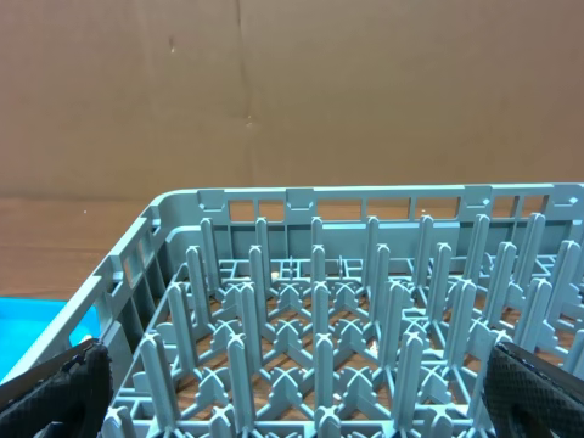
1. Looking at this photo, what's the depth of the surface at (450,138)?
The camera is 0.575 m from the surface at (450,138).
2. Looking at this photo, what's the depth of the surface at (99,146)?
The camera is 0.644 m from the surface at (99,146).
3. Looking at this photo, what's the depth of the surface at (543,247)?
The camera is 0.442 m from the surface at (543,247).
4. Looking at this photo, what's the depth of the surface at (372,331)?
The camera is 0.357 m from the surface at (372,331).
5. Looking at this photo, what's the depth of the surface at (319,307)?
The camera is 0.286 m from the surface at (319,307).
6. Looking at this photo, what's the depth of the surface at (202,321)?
The camera is 0.363 m from the surface at (202,321).
